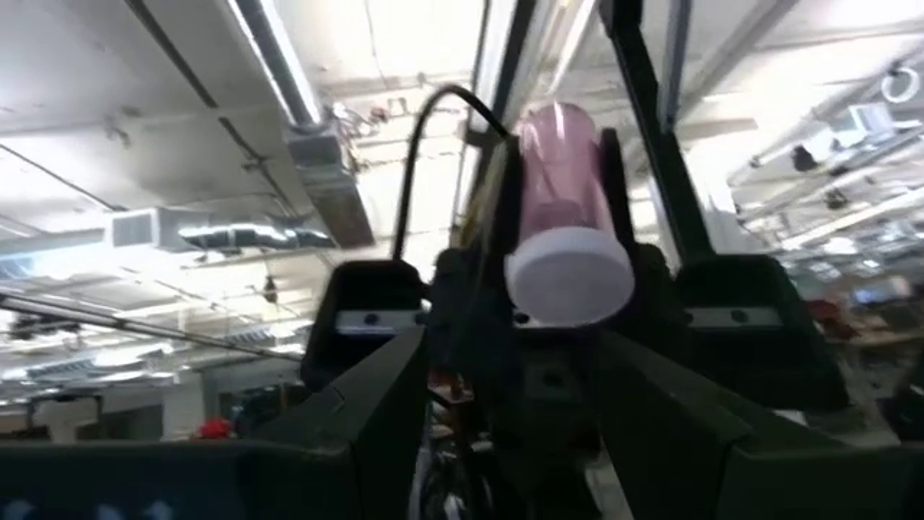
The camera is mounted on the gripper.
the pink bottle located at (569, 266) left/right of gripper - right
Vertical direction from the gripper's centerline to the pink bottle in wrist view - up
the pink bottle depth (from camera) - 0.096 metres
